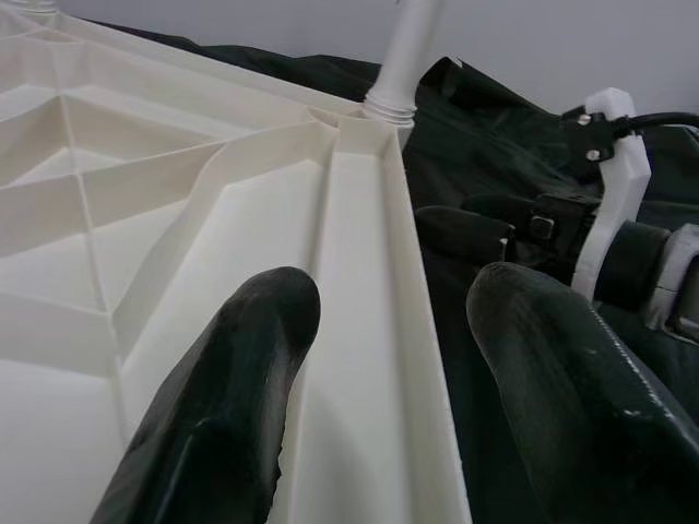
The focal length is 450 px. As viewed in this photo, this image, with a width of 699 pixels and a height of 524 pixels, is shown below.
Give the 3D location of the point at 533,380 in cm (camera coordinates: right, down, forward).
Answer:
(3.0, 1.9, 7.2)

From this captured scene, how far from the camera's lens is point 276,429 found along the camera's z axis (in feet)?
0.231

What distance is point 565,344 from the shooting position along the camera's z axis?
6.6 cm

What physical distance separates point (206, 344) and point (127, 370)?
0.083 meters

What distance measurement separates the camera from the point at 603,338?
0.065 m

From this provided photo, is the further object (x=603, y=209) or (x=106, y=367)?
(x=603, y=209)

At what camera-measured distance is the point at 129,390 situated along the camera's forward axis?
0.129 metres

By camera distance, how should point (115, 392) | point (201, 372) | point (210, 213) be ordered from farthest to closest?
1. point (210, 213)
2. point (115, 392)
3. point (201, 372)

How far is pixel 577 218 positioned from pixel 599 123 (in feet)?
0.174

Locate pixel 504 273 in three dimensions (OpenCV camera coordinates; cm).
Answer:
(3.1, 0.2, 8.9)

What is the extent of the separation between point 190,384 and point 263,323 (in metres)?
0.016

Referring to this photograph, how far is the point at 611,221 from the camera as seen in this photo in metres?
0.220

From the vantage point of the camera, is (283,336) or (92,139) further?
(92,139)

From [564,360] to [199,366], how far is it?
0.053m

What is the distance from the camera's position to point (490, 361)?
0.299 ft

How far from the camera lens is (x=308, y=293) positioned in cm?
9.3

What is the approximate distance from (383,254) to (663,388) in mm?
158

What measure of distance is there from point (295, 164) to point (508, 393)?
0.718ft

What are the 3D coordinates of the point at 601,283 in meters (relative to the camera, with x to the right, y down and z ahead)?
(0.131, 0.011, 0.227)

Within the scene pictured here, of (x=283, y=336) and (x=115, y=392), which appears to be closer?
(x=283, y=336)

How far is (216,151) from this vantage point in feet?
0.711

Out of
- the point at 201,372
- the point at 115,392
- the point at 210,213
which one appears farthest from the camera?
the point at 210,213

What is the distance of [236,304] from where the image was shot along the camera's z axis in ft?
0.253
